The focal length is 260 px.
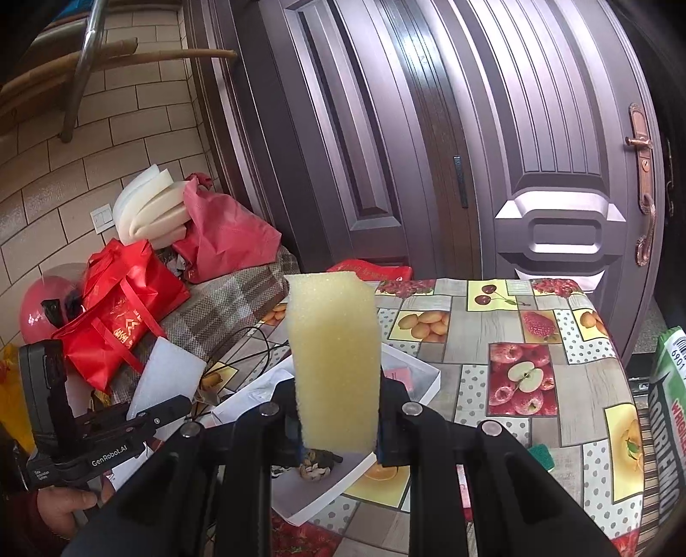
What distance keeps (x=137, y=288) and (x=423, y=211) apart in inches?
34.06

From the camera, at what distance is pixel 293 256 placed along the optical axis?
3.004 ft

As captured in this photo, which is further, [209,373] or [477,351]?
[209,373]

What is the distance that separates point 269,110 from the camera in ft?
2.548

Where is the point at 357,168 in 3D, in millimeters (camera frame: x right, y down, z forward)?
(63, -431, 868)

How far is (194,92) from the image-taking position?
0.818m

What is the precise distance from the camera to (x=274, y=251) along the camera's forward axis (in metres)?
0.802

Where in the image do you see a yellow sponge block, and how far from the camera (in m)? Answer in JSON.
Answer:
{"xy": [335, 363], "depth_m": 0.073}

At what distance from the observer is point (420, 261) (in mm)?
927

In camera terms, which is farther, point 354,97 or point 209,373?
point 354,97

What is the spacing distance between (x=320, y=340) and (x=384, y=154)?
0.873 m

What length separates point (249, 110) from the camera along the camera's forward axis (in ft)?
2.410

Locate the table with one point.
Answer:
(570, 381)

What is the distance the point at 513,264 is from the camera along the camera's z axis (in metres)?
0.756

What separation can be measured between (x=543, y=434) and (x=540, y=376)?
11.0 cm

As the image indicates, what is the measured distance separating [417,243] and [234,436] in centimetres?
91.0

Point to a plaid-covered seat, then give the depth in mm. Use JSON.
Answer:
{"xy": [223, 308], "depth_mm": 711}

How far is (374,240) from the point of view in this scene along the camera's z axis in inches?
38.95

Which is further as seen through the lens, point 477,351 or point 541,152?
point 541,152

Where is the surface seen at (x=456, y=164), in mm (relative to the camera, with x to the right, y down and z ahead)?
(305, -328, 591)
